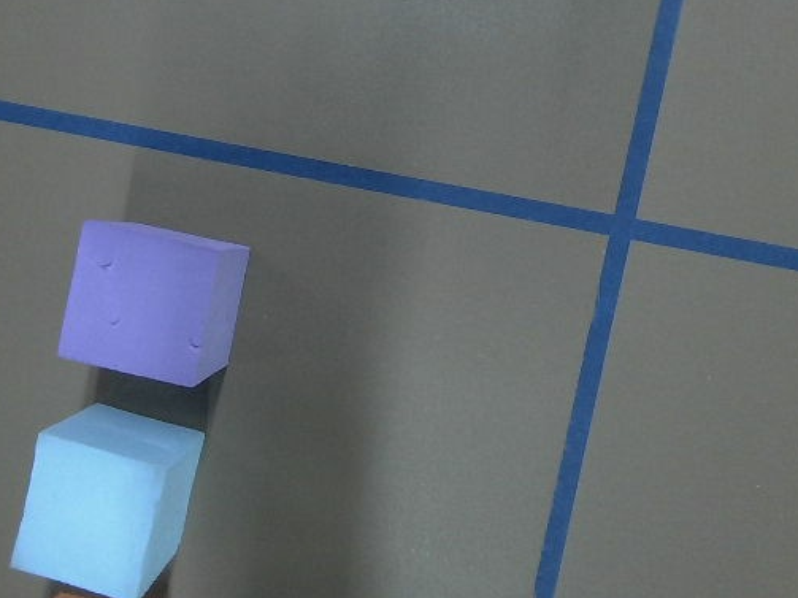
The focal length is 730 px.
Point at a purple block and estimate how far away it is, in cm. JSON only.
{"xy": [153, 305], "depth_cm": 30.9}
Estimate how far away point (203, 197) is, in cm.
36.6
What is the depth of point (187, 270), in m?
0.31
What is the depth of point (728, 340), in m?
0.34
